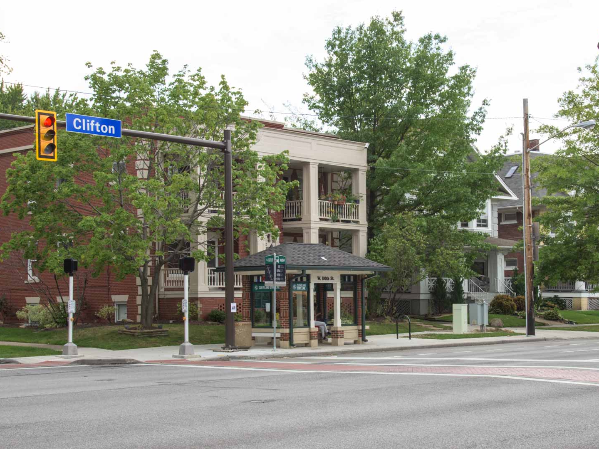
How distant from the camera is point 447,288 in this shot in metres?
44.1

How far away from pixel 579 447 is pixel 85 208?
80.8 ft

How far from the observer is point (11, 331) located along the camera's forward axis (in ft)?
105

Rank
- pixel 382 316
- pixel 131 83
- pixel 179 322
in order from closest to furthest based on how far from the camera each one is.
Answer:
pixel 131 83
pixel 179 322
pixel 382 316

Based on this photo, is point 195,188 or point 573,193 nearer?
point 195,188

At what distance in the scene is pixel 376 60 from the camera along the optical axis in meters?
39.8

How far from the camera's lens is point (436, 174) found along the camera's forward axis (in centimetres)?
3825

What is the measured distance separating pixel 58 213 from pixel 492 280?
27879 millimetres

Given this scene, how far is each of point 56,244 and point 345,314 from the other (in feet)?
36.6

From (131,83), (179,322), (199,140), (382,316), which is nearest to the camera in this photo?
(199,140)

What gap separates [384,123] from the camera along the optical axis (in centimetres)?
4079

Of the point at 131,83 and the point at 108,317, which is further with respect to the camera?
the point at 108,317

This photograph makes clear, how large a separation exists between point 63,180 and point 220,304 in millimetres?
7988

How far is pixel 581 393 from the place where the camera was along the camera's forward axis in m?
12.6

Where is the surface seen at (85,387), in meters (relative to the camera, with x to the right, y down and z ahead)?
(-3.96, 3.02, 15.08)

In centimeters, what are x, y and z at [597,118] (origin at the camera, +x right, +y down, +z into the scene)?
(1418, -504, 3764)

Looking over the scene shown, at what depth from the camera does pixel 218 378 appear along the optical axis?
16.6m

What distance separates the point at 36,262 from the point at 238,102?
9187mm

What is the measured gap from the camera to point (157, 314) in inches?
1323

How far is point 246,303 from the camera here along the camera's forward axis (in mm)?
26882

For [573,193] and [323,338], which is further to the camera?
[573,193]

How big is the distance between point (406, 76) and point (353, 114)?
11.0 ft

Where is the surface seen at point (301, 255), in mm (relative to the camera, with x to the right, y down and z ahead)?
(65, 1006, 26412)
